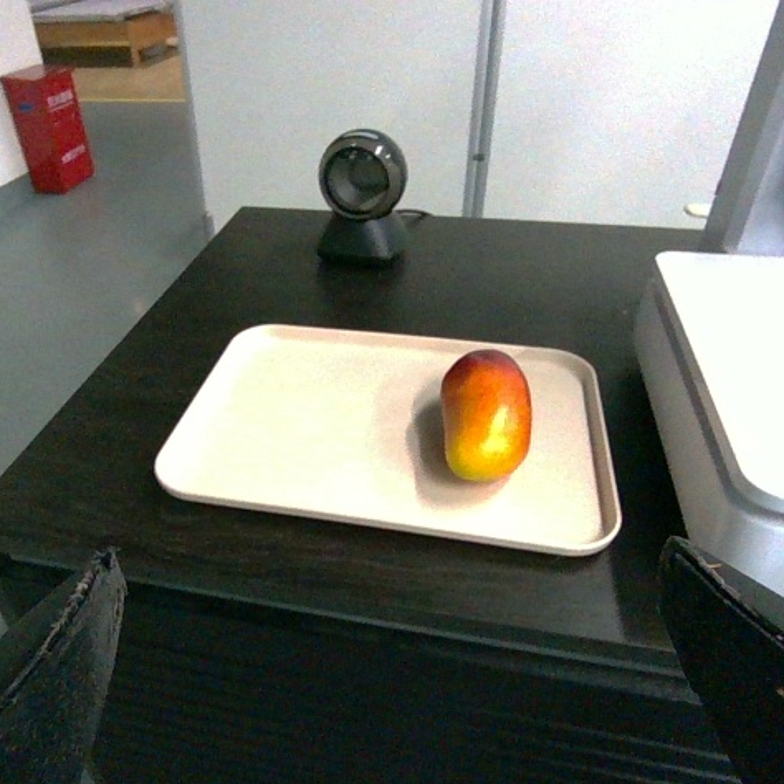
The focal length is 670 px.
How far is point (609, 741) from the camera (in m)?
0.387
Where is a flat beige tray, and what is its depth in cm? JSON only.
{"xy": [313, 430], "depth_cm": 49.7}
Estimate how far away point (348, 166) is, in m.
0.688
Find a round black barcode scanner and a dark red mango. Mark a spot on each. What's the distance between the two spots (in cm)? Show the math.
Round black barcode scanner: pixel (363, 199), depth: about 69.9 cm
Dark red mango: pixel (487, 415), depth: about 42.3 cm
Gap in the image plane: about 23.5 cm
Depth gap = 69.9 - 42.3 = 27.6 cm
Distance = sqrt(gap in the image plane^2 + depth gap^2) = sqrt(23.5^2 + 27.6^2) = 36.2 cm
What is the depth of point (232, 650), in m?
0.420
